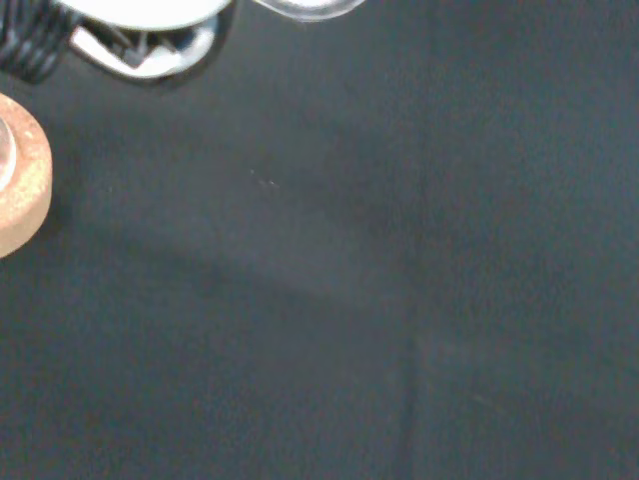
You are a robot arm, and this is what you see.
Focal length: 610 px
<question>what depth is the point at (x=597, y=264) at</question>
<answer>17 inches, roughly.</answer>
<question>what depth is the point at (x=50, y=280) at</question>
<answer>11 inches, roughly.</answer>
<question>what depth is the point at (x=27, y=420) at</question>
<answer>10 inches, roughly.</answer>
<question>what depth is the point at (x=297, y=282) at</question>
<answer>13 inches, roughly.</answer>
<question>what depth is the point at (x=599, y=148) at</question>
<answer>19 inches, roughly.</answer>
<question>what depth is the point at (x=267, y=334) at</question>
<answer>12 inches, roughly.</answer>
